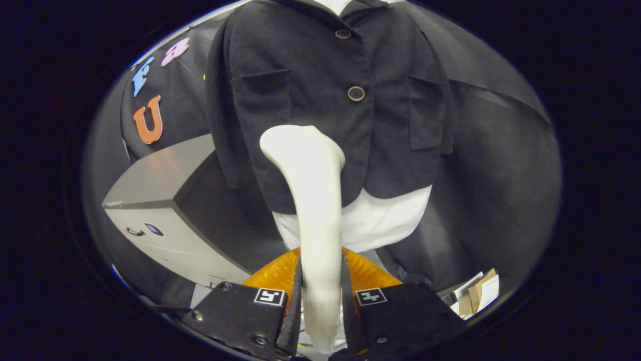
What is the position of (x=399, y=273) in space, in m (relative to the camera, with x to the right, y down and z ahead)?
(0.554, 0.762, 0.917)

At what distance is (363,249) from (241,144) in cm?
35.1

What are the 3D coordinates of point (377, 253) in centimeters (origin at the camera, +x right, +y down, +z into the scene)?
(41.9, 63.5, 112.1)

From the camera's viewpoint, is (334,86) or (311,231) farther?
(334,86)

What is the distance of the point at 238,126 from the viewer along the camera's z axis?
0.661 feet

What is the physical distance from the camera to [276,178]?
0.704 ft

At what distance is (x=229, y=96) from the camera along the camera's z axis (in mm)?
167

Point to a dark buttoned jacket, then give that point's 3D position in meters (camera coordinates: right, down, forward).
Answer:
(300, 75), at (-0.029, -0.149, 0.150)

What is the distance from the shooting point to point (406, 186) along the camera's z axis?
0.271 m

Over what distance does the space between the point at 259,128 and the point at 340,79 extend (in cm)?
12.5

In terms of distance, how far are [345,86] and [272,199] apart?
20.8 centimetres

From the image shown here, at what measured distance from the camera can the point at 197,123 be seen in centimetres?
51.9

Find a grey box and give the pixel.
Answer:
[165, 220]

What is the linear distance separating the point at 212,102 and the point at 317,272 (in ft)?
0.886

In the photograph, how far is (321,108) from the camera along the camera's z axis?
180mm

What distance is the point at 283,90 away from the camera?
0.159 metres

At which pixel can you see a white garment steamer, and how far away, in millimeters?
(312,200), 120 millimeters

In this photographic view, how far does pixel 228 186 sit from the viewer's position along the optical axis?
0.840 ft

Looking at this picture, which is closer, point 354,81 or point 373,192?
point 354,81

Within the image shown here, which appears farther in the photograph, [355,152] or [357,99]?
[355,152]
